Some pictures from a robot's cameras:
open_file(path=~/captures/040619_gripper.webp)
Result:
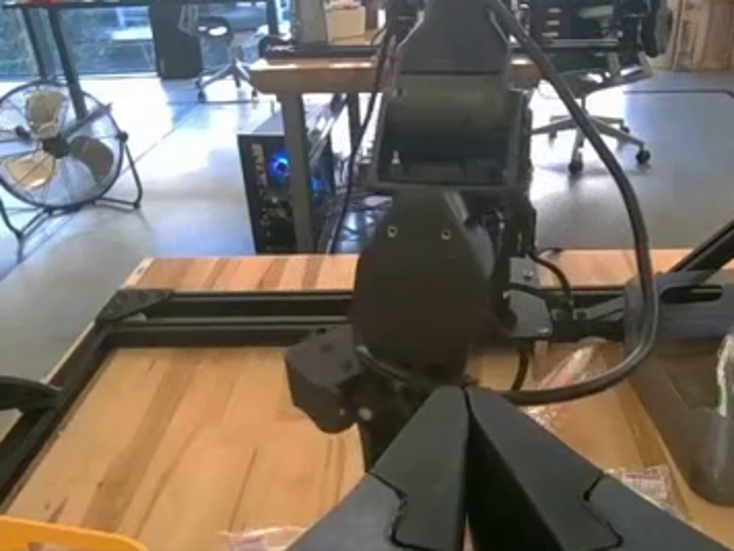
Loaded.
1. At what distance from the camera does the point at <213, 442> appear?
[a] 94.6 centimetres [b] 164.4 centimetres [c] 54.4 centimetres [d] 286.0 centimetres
[c]
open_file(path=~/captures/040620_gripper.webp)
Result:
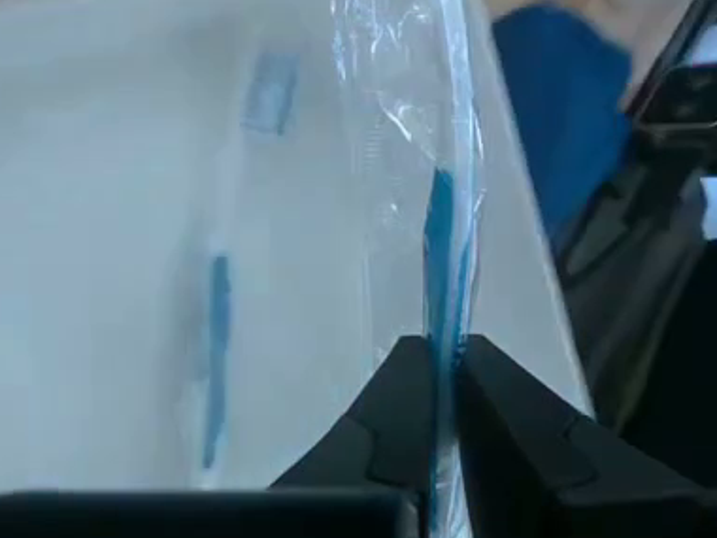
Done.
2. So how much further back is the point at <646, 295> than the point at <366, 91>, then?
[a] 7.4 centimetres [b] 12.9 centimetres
[a]
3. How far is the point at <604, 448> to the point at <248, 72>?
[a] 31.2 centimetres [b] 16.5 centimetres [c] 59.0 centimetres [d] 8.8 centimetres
[b]
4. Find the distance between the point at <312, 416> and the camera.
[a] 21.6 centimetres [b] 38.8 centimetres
[a]
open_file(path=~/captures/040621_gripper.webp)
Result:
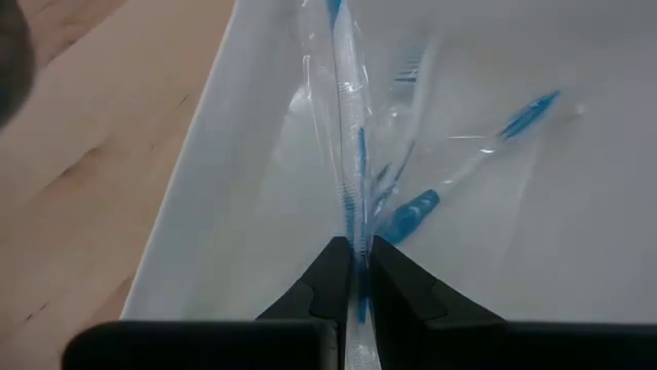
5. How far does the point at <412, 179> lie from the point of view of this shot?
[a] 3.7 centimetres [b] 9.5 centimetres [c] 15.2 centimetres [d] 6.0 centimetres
[c]
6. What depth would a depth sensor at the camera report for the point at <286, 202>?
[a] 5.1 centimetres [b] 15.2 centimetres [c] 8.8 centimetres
[b]
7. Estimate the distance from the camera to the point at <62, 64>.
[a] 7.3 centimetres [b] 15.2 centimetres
[b]
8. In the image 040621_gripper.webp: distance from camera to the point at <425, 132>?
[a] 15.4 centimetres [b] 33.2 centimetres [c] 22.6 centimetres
[a]
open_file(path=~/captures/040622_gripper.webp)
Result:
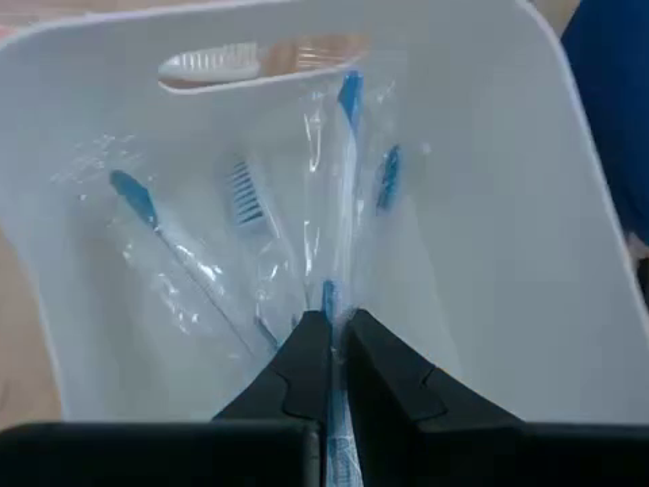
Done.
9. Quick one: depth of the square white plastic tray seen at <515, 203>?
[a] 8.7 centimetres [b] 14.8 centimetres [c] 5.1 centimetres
[b]
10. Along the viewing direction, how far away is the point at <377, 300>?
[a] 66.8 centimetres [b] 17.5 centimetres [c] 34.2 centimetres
[b]
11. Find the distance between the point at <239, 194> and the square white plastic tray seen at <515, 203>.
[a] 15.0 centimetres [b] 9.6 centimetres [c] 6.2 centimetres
[b]
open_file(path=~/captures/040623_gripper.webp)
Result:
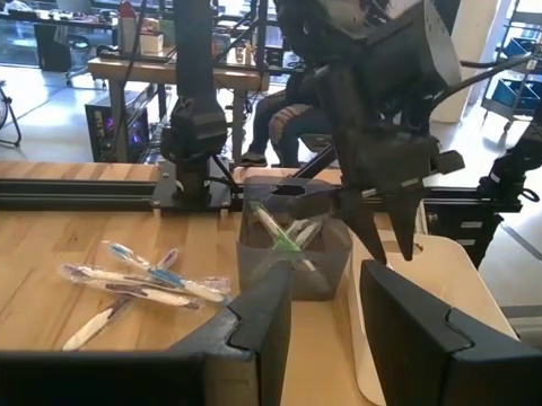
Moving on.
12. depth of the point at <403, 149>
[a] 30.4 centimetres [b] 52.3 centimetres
[a]
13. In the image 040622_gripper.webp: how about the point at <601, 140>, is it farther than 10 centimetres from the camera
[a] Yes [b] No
[a]
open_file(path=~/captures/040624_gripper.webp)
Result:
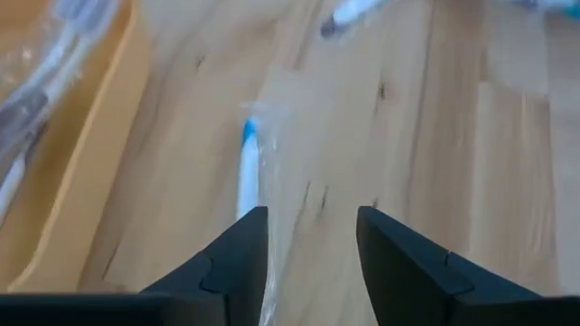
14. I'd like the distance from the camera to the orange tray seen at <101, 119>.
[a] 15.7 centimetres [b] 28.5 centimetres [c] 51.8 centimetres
[a]
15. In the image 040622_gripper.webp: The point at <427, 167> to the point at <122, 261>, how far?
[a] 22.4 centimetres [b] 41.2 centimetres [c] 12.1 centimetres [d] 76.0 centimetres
[c]
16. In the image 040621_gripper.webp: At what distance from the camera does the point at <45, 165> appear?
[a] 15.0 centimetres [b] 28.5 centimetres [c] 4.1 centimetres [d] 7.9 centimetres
[a]
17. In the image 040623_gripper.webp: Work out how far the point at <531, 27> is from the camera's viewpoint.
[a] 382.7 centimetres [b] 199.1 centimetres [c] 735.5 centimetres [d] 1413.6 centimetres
[a]
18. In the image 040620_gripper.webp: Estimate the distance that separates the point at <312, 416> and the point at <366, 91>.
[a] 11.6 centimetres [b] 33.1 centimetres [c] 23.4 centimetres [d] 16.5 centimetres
[a]
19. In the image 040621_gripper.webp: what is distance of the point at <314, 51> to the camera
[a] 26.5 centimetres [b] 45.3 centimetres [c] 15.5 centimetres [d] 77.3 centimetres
[c]
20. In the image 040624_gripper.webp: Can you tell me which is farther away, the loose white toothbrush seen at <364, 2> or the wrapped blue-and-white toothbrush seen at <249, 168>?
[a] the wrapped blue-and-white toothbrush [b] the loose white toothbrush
[b]
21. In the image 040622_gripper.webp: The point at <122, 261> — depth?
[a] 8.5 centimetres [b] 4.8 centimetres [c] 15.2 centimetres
[c]
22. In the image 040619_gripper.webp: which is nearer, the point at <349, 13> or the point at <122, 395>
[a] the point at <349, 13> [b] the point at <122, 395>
[b]
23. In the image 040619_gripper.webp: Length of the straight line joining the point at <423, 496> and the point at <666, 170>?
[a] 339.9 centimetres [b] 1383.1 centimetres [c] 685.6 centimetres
[a]
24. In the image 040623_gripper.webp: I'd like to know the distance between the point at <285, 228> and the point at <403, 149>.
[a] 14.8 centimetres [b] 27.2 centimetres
[b]
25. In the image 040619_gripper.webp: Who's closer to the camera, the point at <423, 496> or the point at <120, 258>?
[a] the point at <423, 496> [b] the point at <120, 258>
[a]
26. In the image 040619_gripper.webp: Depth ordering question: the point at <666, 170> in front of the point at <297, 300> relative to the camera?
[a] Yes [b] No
[b]
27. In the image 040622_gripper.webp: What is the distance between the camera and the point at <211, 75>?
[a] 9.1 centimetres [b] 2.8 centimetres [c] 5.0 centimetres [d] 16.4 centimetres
[d]
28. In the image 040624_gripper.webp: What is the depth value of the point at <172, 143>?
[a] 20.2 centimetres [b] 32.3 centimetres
[a]
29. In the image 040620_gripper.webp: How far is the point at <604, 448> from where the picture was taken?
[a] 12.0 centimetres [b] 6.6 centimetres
[b]
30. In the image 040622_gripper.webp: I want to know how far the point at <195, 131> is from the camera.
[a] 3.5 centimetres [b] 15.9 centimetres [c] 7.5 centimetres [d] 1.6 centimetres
[b]
